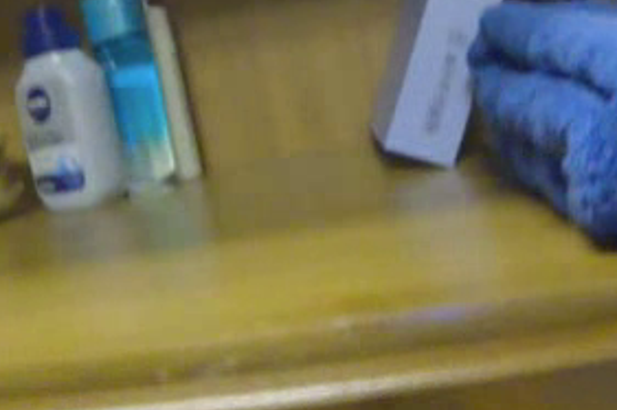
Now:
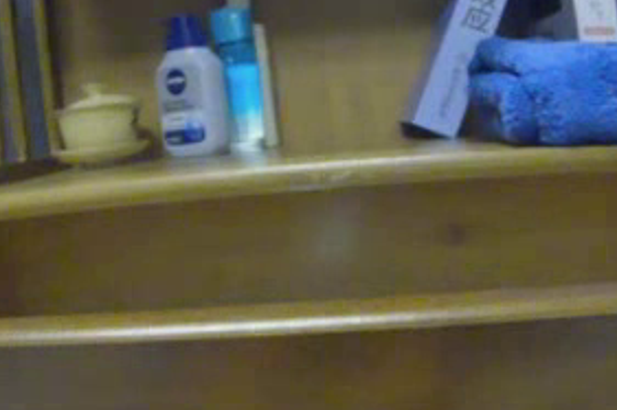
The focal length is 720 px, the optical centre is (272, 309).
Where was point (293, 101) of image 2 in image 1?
[216, 111]
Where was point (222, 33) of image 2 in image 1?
[101, 29]
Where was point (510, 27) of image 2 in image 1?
out of view
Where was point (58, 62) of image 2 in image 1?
out of view
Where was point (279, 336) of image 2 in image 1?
moved
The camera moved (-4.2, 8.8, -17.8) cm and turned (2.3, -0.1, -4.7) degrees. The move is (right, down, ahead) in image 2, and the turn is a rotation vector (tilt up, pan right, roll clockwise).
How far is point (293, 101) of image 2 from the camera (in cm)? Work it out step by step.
Match in image 1: (216, 111)
Lens distortion: too large to triangulate
Depth ~ 64.5 cm
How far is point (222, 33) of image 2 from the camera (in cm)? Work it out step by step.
Match in image 1: (101, 29)
Lens distortion: too large to triangulate
Depth ~ 55.9 cm
